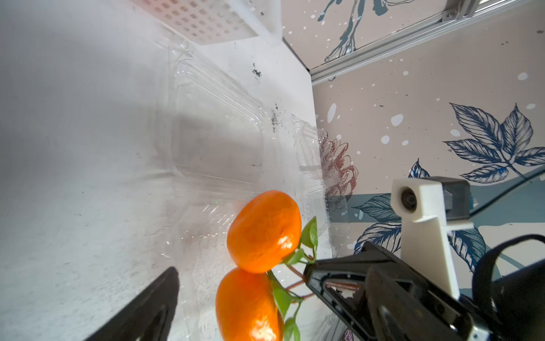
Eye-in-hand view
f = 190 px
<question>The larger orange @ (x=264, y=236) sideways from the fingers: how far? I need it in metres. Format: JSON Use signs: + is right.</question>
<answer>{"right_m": -0.005}</answer>
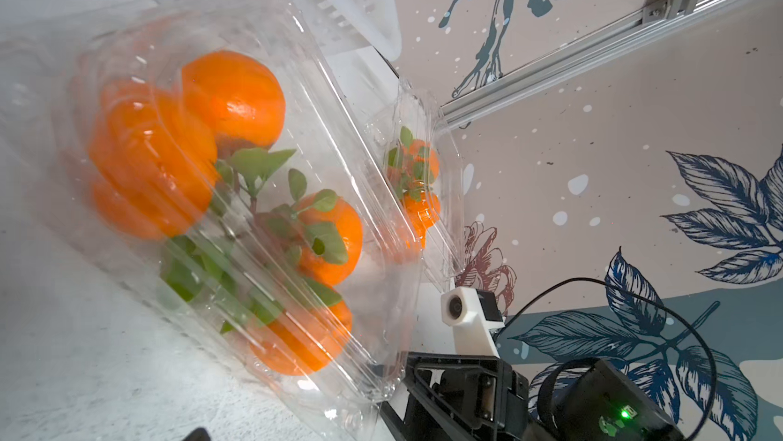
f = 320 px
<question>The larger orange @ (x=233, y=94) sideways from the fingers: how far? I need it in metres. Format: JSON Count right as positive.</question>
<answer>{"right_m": -0.066}</answer>
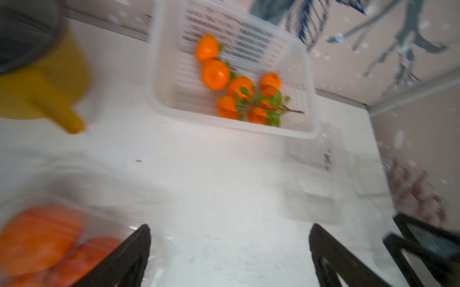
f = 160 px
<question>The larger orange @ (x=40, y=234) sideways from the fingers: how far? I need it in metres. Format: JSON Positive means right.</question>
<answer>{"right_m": -0.212}</answer>
